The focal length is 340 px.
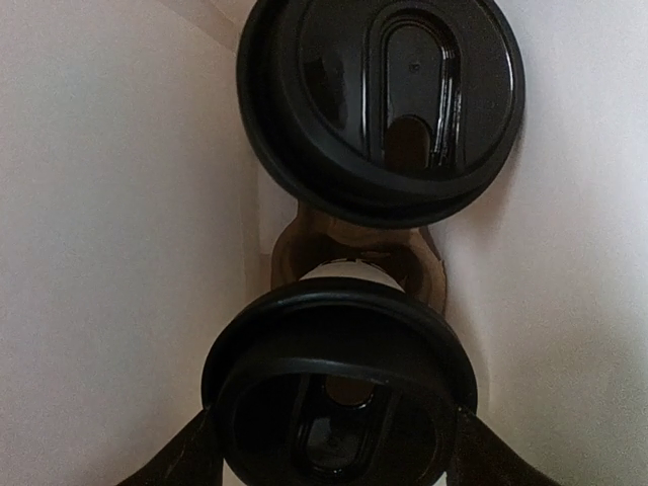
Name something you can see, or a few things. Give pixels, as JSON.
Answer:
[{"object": "paper bag", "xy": [101, 253]}]

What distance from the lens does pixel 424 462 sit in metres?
0.086

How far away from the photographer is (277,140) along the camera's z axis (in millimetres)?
104

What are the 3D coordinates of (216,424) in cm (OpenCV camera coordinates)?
(-3.2, 4.9, 8.4)

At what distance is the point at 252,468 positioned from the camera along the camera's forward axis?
0.087 meters

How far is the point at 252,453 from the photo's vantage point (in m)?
0.087

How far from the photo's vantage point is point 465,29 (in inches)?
4.03

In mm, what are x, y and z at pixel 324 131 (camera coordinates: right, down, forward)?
(-2, -35, 97)

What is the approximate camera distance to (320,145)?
0.318 ft

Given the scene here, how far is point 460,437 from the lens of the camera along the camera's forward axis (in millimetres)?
78

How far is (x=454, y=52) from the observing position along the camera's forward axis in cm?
10.4
